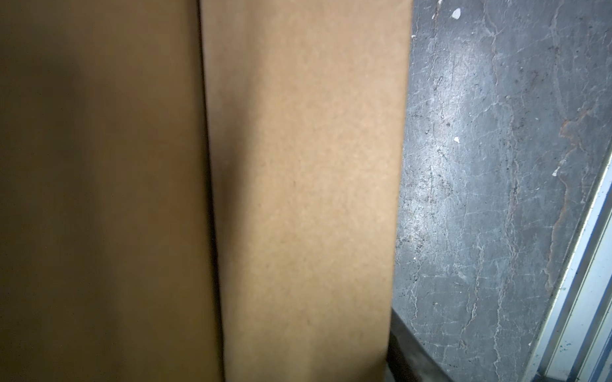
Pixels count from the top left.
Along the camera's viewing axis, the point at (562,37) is 17.8 centimetres out.
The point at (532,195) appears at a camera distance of 20.7 centimetres.
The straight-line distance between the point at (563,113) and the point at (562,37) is 5.8 centimetres.
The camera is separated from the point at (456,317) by 23.9 centimetres.
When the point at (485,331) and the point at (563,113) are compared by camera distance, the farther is the point at (485,331).
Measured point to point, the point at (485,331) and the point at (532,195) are 13.8 centimetres apart.
